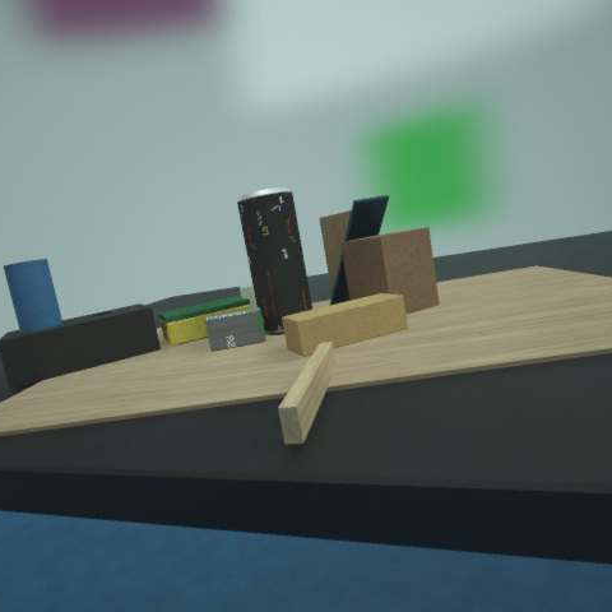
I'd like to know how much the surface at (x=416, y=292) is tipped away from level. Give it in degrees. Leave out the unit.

90

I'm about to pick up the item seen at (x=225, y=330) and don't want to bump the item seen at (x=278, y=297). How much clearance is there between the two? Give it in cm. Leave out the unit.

0.5

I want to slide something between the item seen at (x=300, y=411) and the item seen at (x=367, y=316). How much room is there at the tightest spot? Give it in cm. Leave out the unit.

3.7

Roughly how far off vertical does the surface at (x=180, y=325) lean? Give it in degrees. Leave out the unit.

2

